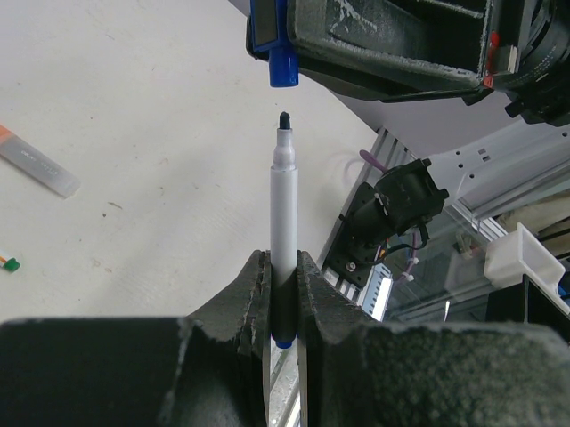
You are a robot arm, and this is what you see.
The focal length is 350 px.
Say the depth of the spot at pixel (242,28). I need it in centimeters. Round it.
Estimated at 66 centimeters.
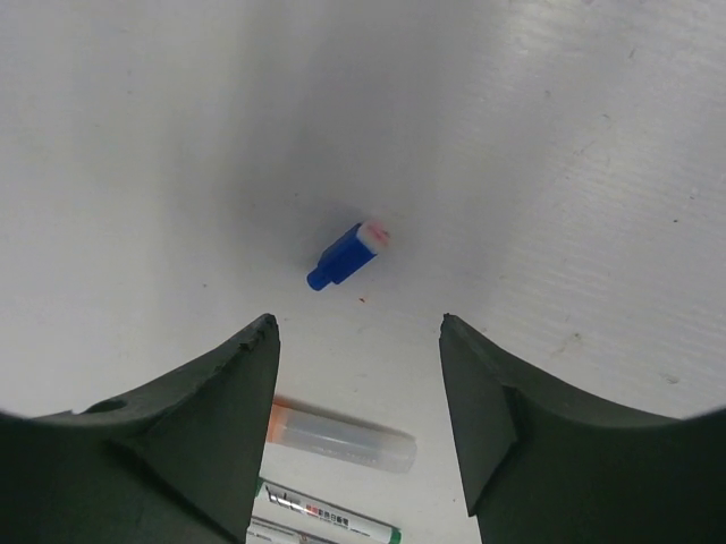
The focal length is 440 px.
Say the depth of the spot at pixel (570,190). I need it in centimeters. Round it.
Estimated at 16 centimeters.
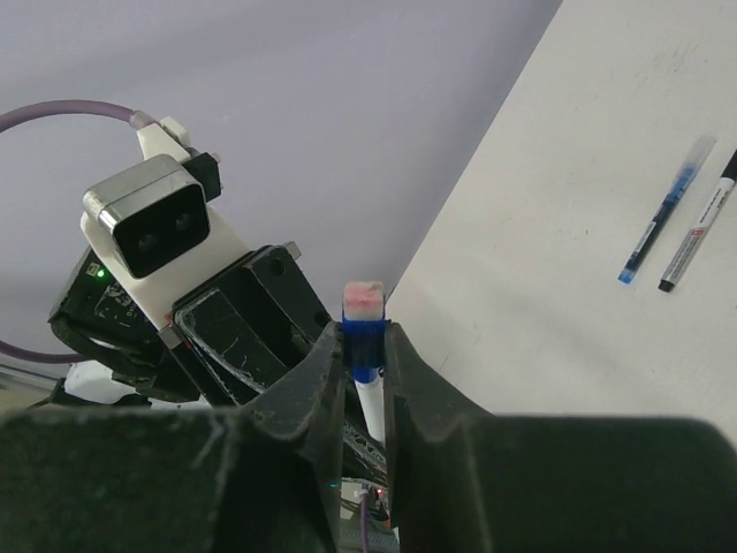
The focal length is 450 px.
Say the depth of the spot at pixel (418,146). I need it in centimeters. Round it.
Estimated at 76 centimeters.
